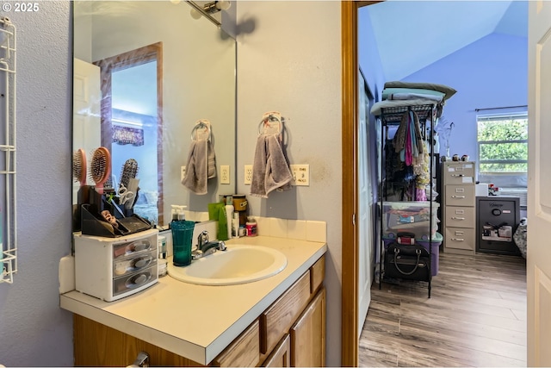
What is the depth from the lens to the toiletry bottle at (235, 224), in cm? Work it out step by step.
Edge pixels: (235, 212), (236, 237)
Real size across the view ≈ 13.6 cm
Size in pixels = √((236 - 235)² + (237 - 212)²) = 25 px
Focal length ≈ 270 px
Depth = focal length · real size / size in pixels = 270 · 13.6 / 25 = 146.9 cm
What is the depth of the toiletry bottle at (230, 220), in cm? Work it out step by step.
Edge pixels: (228, 196), (231, 237)
Real size across the view ≈ 21.9 cm
Size in pixels = √((231 - 228)² + (237 - 196)²) = 41 px
Depth = focal length · real size / size in pixels = 270 · 21.9 / 41 = 144.2 cm
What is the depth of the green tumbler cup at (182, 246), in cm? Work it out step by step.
Edge pixels: (183, 220), (179, 266)
Real size across the view ≈ 17.7 cm
Size in pixels = √((183 - 179)² + (266 - 220)²) = 46 px
Depth = focal length · real size / size in pixels = 270 · 17.7 / 46 = 103.9 cm
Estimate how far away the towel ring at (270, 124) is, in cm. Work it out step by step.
Edge pixels: (259, 124), (283, 124)
Real size across the view ≈ 12.9 cm
Size in pixels = 283 - 259 = 24 px
Depth = focal length · real size / size in pixels = 270 · 12.9 / 24 = 145.1 cm
